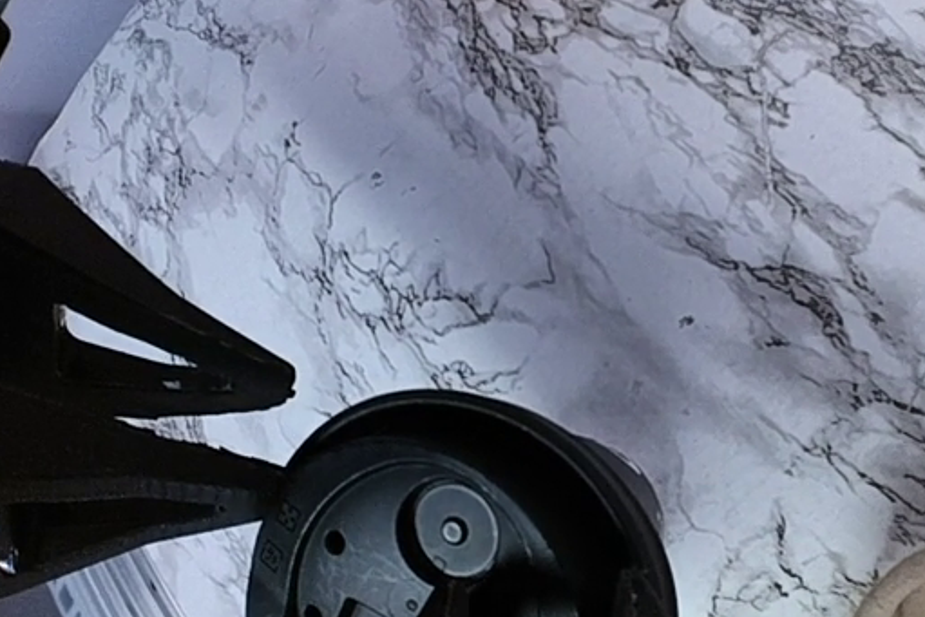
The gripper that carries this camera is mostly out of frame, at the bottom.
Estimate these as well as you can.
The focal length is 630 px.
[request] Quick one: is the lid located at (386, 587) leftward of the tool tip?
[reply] yes
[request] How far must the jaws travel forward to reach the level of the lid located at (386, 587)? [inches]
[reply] 0.2 in along the approach axis.
